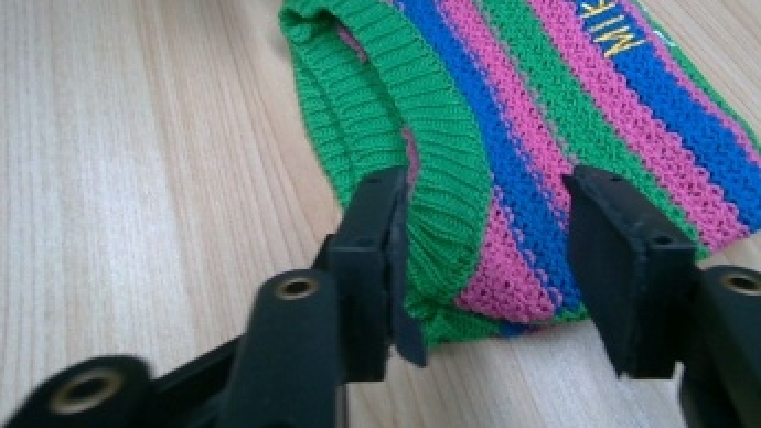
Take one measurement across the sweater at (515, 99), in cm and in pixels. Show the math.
Physical span ~ 12.2 cm
Edge pixels: (337, 189), (660, 27)
Apparent span = sqrt((660 - 337)**2 + (189 - 27)**2) = 361 px
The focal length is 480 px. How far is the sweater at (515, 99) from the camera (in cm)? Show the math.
Depth = focal length * physical span / apparent span = 480 * 12.2 / 361 = 16.2 cm
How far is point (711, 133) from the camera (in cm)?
14.9
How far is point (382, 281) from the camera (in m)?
0.070
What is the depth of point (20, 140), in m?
0.143
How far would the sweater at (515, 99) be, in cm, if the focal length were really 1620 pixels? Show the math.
Depth = focal length * physical span / apparent span = 1620 * 12.2 / 361 = 54.7 cm
